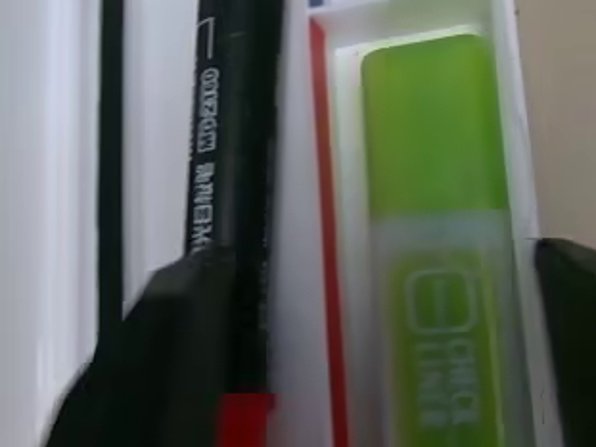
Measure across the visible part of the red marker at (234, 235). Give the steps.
Physical span ≈ 1.6 cm
Edge pixels: (184, 234), (267, 236)
Span in the image = √((267 − 184)² + (236 − 234)²) = 83 px
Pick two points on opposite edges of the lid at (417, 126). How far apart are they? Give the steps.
Physical span ≈ 2.5 cm
Edge pixels: (367, 130), (498, 121)
Span in the image = √((498 − 367)² + (130 − 121)²) = 131 px
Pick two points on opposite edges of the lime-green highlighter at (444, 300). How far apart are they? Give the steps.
Physical span ≈ 2.4 cm
Edge pixels: (380, 304), (516, 297)
Span in the image = √((516 − 380)² + (304 − 297)²) = 136 px
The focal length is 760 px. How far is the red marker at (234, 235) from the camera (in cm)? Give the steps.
Depth = focal length × physical span ÷ span in the image = 760 × 1.6 ÷ 83 = 14.7 cm
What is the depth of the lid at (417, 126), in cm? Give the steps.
Depth = focal length × physical span ÷ span in the image = 760 × 2.5 ÷ 131 = 14.5 cm
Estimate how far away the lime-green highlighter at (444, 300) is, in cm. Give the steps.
Depth = focal length × physical span ÷ span in the image = 760 × 2.4 ÷ 136 = 13.4 cm
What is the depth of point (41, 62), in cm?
16.6
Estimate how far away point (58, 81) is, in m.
0.169
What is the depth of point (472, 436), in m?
0.129
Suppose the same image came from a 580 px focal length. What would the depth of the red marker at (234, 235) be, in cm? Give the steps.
Depth = focal length × physical span ÷ span in the image = 580 × 1.6 ÷ 83 = 11.2 cm
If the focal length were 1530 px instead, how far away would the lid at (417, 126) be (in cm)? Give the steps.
Depth = focal length × physical span ÷ span in the image = 1530 × 2.5 ÷ 131 = 29.2 cm
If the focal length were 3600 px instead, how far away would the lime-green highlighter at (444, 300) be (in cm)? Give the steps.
Depth = focal length × physical span ÷ span in the image = 3600 × 2.4 ÷ 136 = 63.5 cm
